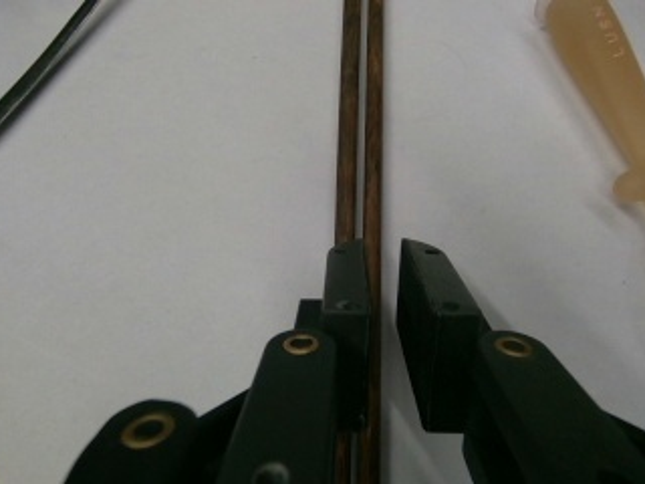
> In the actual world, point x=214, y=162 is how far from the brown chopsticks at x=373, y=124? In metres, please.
Around 0.054m.
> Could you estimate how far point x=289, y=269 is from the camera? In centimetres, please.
12.7cm or so.
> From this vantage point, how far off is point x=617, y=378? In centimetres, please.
Point x=617, y=378 sits about 10.2cm away.
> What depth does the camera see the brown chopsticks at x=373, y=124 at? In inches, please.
It's 5.6in away.
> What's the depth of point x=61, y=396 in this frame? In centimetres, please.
I'd say 12.0cm.
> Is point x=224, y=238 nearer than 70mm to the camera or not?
no
